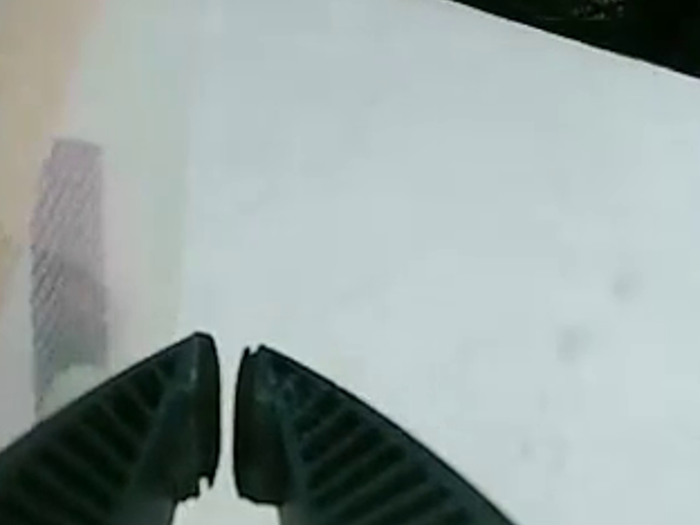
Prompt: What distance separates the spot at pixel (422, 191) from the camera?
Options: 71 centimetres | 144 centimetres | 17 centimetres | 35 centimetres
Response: 35 centimetres

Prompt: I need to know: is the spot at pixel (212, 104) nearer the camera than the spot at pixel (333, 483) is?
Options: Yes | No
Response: No

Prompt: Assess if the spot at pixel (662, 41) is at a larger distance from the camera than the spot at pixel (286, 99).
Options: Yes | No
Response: Yes

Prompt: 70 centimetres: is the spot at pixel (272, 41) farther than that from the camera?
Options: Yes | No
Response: No

